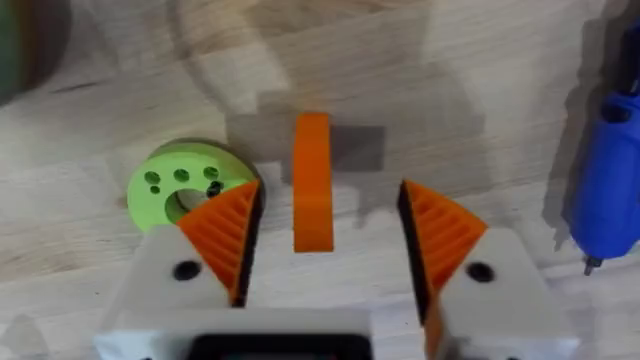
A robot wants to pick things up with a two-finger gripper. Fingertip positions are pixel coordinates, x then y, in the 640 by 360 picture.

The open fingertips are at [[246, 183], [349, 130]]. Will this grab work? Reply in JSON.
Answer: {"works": false, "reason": "slips"}

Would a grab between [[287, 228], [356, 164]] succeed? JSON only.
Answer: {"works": true}

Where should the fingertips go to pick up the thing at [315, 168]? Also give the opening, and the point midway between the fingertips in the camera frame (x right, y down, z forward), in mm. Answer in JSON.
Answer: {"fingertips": [[273, 186], [351, 184]], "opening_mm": 41, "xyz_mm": [-6, 6, 193]}

